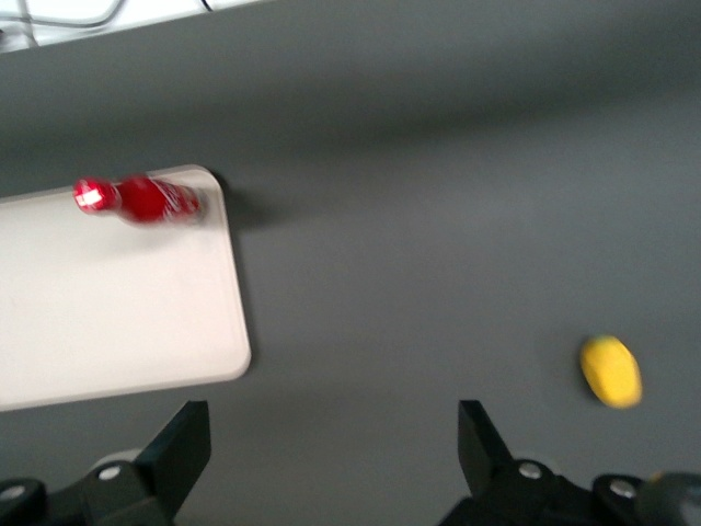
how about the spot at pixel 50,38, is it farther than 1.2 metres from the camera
no

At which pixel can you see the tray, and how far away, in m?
110,318, 0.55 metres

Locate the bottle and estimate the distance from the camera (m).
137,201, 0.39 metres

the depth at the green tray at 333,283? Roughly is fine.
green tray not visible

